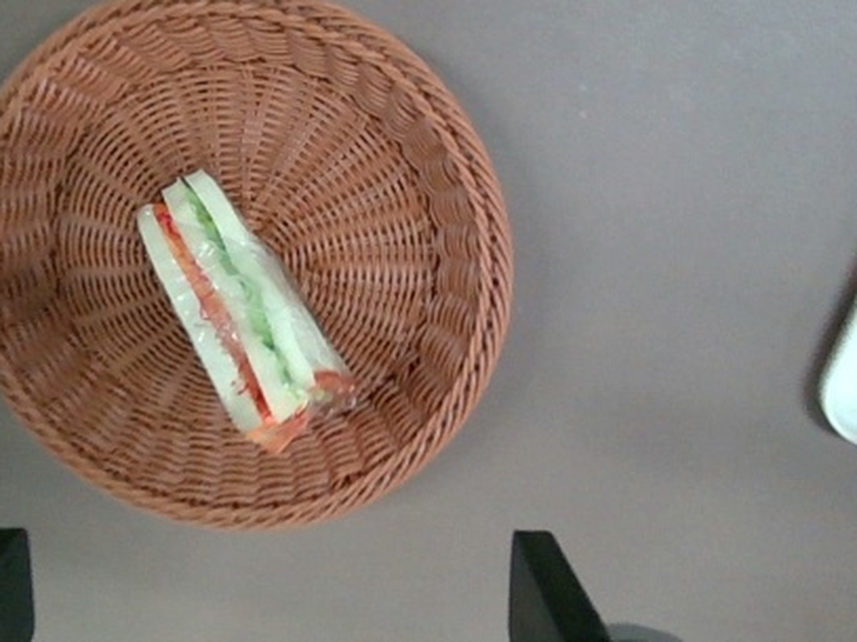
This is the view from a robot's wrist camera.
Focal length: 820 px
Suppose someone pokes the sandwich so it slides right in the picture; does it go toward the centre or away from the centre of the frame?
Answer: toward the centre
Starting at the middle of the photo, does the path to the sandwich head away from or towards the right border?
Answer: away from
